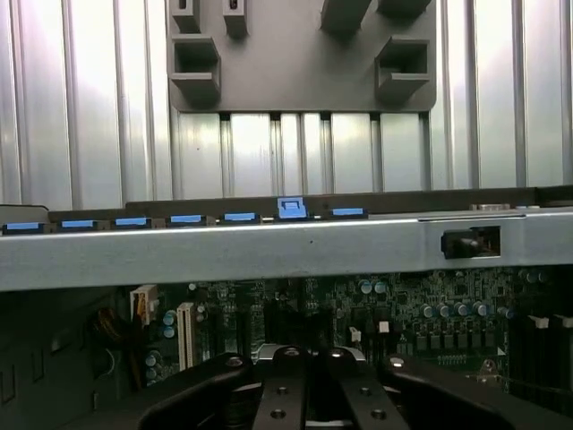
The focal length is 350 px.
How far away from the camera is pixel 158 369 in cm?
25.8

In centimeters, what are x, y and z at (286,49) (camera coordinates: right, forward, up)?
(0.1, 27.4, 13.3)

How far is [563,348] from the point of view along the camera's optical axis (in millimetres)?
264

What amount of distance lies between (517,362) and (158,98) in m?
0.34

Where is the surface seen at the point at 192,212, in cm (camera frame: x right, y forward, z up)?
(-6.9, 26.3, 0.5)

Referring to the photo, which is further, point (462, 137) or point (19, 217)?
point (462, 137)

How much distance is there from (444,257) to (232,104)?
0.21 metres

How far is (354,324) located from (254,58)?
21.7cm

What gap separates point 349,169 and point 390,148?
0.04m

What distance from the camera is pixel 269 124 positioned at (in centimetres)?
28.1

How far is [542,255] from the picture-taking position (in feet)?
0.37

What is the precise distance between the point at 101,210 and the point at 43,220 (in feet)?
0.14

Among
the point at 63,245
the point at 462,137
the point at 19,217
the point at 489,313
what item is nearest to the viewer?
the point at 63,245

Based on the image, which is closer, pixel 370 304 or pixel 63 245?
pixel 63 245

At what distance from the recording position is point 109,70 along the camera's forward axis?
27.8 cm

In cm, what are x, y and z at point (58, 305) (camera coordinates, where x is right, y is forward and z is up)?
(-11.3, 17.3, -4.3)

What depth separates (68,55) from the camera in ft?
0.91

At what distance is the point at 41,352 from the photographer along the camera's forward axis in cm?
16.0

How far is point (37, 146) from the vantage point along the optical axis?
0.28 m

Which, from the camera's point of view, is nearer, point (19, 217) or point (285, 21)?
point (19, 217)

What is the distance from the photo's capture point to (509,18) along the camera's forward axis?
286 mm

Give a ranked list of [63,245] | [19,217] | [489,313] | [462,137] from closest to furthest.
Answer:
[63,245] → [19,217] → [489,313] → [462,137]

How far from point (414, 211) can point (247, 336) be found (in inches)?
6.15
